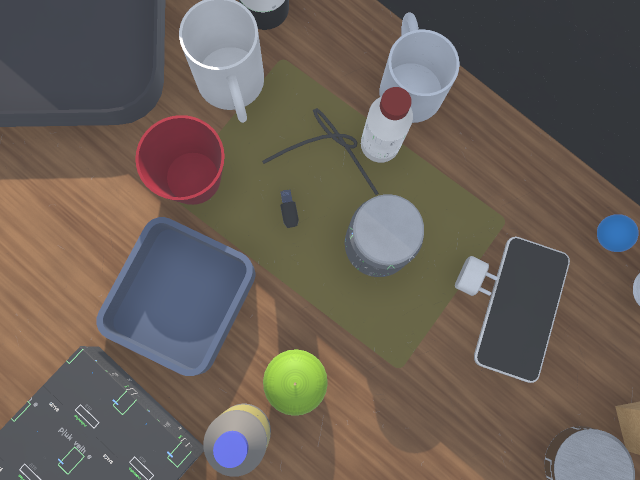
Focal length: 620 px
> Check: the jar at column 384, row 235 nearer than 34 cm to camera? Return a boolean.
False
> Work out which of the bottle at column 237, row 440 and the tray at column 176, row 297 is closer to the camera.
It's the bottle.
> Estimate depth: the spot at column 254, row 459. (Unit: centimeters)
Depth: 57.4 cm.
